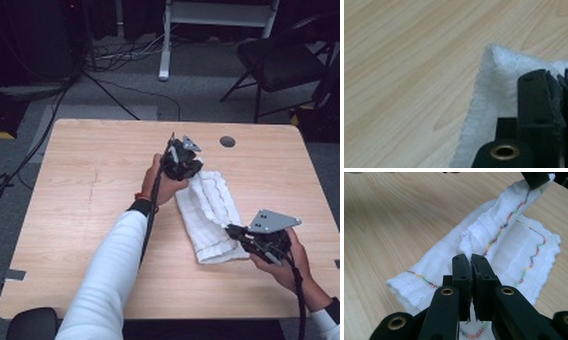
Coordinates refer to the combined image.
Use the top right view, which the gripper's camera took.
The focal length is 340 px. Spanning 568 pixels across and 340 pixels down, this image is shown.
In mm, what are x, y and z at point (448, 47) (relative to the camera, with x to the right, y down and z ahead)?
(-4, -24, 234)

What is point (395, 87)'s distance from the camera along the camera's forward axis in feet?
0.734

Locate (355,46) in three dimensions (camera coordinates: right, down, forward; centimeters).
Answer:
(-6.5, -2.5, 25.0)

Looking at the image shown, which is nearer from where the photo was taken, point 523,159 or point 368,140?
point 523,159

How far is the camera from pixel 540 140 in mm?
78

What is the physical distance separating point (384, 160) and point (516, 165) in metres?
0.139

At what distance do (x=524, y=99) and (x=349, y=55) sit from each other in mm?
180

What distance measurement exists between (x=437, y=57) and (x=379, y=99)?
4.5 centimetres

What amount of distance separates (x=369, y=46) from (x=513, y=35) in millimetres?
97

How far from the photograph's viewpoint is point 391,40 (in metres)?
0.248

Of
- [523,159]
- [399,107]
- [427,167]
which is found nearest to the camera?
[523,159]

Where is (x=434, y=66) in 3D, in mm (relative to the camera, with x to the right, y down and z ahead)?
(-13, -11, 227)

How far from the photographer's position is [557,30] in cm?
22.6

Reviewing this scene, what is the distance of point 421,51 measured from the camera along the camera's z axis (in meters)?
0.237

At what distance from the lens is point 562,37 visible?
22.2 centimetres

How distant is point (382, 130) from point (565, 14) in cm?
14.2

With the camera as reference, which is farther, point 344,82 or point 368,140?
point 344,82

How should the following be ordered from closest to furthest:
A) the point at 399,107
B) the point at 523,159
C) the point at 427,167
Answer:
the point at 523,159 < the point at 427,167 < the point at 399,107

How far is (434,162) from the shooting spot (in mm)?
188

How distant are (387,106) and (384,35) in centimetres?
5.9

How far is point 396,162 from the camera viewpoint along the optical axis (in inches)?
7.58

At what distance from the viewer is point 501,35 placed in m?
0.233

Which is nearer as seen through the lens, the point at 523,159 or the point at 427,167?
the point at 523,159
